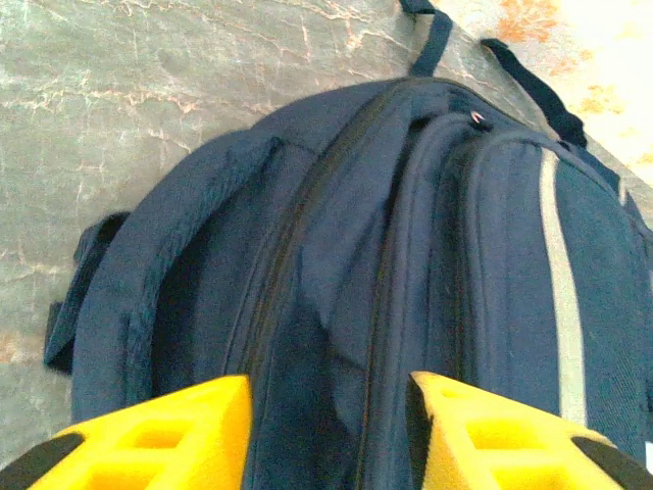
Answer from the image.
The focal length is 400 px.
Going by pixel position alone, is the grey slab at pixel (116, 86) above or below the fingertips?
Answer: Above.
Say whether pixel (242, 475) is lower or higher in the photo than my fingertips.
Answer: Lower.
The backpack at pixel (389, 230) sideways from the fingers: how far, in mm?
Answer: Right by 22 mm.
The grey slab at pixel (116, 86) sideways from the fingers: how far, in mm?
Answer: Left by 98 mm.
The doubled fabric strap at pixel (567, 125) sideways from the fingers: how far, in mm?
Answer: Right by 240 mm.
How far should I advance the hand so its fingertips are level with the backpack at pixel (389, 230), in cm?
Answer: 6.5 cm.
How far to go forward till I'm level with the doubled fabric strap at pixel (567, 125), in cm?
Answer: 34.5 cm.
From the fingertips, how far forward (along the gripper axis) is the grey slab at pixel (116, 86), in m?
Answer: 0.127 m.
